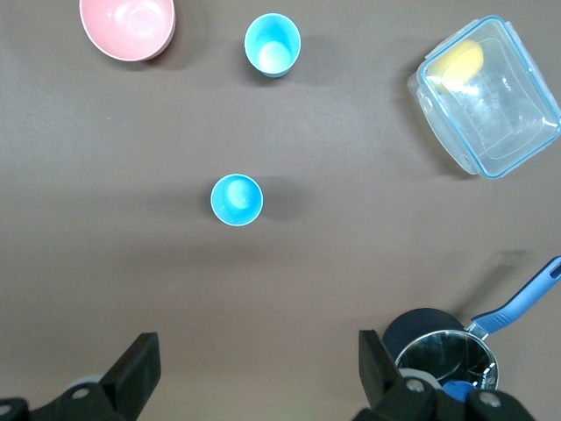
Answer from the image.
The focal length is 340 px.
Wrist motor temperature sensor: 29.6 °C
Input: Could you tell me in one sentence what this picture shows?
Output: A robot gripper's view looks down on a plain grey-brown surface holding a pink bowl, two blue cups, a clear container with something yellow in it, and a dark pot with a blue handle.
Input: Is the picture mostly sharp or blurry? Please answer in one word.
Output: Sharp
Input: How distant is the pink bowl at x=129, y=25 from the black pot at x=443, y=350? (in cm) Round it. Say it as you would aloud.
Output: Seventy-four centimetres
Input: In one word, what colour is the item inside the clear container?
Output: Yellow
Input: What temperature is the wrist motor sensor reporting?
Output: The wrist motor temperature sensor reports 29.6 °C.
